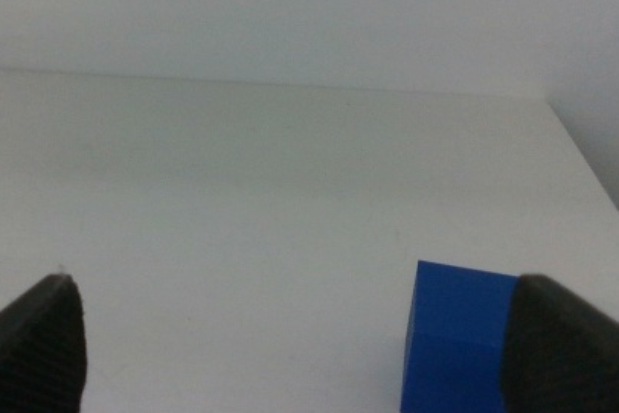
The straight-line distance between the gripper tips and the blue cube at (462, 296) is 0.201m.
